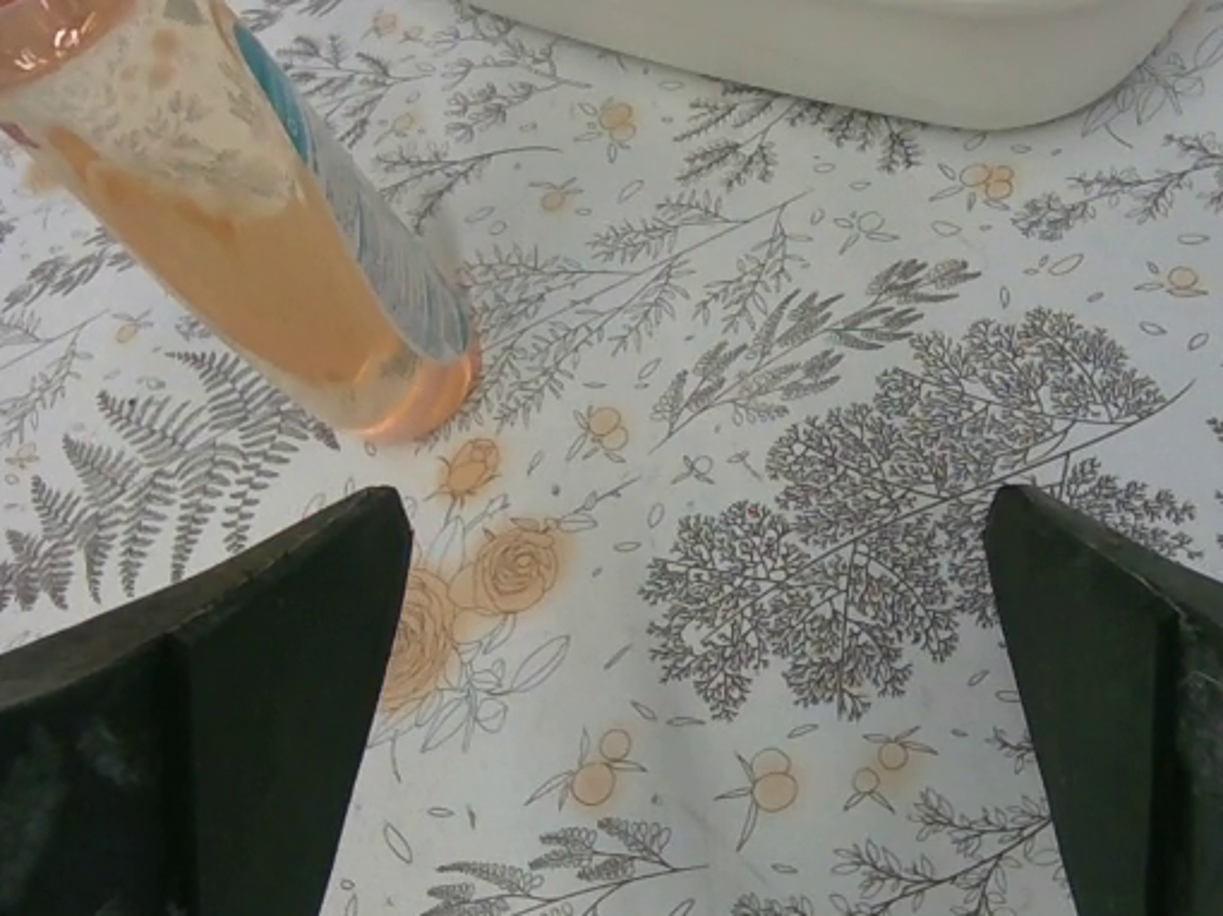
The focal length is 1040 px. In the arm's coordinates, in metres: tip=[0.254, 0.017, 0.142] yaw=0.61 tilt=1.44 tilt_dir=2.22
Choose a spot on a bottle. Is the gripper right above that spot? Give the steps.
Bottle: pixel (51, 5)
Spot straight below the gripper: (850, 733)
Gap right in the picture ≈ -0.121 m
Gap up in the picture ≈ 0.108 m
Picture right, in the arm's axes = (cos(yaw), sin(yaw)) = (cos(0.61), sin(0.61)) = (0.820, 0.573)
Picture up, in the arm's axes = (-sin(yaw), cos(yaw)) = (-0.573, 0.820)
Move = gap right · picture right + gap up · picture up = -0.121 · (0.820, 0.573) + 0.108 · (-0.573, 0.820) = (-0.161, 0.019) m
New position = tip + move = (0.254, 0.017) + (-0.161, 0.019) = (0.093, 0.036) m
Distance to move = √((-0.161)² + 0.019²) = 0.162 m
Lined up (within 0.02 m)? 0.162 ≥ 0.02, so no
